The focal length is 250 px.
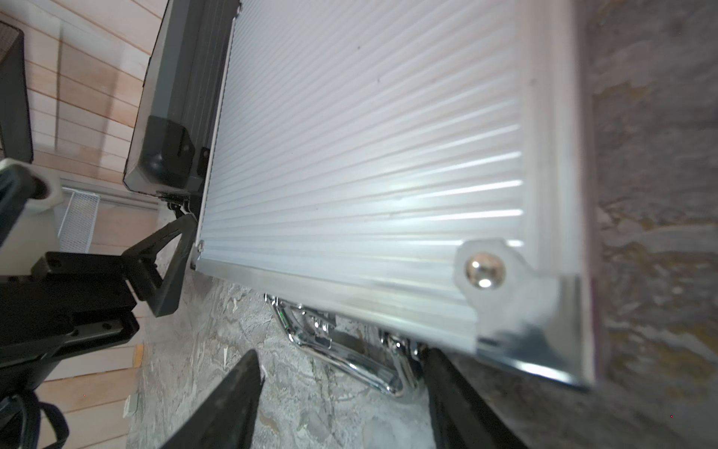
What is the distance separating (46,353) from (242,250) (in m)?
0.155

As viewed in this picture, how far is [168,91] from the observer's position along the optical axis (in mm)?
209

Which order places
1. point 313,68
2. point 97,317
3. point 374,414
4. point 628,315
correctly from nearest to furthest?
point 628,315 → point 313,68 → point 374,414 → point 97,317

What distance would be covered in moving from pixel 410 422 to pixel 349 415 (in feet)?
0.131

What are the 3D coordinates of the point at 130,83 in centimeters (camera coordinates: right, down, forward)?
(-44.6, -26.8, 52.1)

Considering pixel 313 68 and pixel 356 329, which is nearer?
pixel 313 68

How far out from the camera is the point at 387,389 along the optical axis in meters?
0.126

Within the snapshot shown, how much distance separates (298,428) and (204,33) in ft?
0.993

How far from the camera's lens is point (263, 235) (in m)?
0.120

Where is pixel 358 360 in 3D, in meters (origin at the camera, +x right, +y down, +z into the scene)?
(0.007, 0.073, 0.142)

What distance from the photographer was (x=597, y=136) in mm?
86

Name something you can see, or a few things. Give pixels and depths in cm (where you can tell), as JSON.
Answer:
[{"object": "silver case", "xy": [369, 156], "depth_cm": 8.0}, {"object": "latch", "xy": [397, 345]}]

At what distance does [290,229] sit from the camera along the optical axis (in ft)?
0.341

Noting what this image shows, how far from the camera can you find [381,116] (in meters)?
0.079

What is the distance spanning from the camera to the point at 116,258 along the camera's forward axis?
0.214 m

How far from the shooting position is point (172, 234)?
0.221 meters

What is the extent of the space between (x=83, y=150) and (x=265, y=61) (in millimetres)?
786

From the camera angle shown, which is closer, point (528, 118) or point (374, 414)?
point (528, 118)
